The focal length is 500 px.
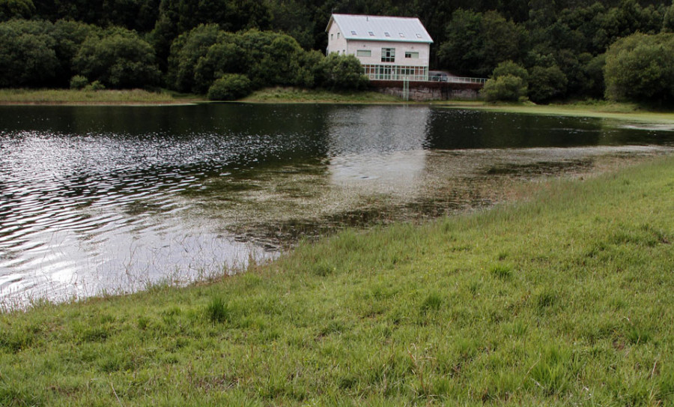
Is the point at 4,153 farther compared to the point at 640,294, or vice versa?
the point at 4,153

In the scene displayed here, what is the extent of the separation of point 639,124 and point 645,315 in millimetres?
52565

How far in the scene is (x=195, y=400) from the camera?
168 inches

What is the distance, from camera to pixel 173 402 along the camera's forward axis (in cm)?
425

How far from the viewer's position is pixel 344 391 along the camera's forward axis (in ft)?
14.6

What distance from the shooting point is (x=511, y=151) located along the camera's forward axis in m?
29.9

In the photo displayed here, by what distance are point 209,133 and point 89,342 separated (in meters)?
32.8

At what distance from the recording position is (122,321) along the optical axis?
20.8ft

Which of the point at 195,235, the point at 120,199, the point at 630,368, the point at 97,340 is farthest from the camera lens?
the point at 120,199

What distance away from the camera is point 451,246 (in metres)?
9.48

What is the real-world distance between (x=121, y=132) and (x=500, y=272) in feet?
114

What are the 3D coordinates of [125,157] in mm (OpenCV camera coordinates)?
(-11005, -2415, 25938)

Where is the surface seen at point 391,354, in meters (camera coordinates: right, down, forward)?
(0.54, 1.50, 4.94)

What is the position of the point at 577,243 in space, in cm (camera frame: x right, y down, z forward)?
(412, 68, 856)

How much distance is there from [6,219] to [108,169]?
29.4 ft

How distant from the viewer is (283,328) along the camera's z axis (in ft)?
19.2

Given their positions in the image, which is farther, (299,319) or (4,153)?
(4,153)

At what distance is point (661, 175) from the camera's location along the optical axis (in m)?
16.8

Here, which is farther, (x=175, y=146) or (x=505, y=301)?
(x=175, y=146)

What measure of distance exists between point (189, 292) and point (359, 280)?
2.69 metres

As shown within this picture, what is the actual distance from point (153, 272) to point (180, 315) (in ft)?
13.4

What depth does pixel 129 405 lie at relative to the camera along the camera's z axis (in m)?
4.25

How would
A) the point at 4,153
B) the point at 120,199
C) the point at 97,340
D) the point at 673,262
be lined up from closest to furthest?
the point at 97,340 < the point at 673,262 < the point at 120,199 < the point at 4,153
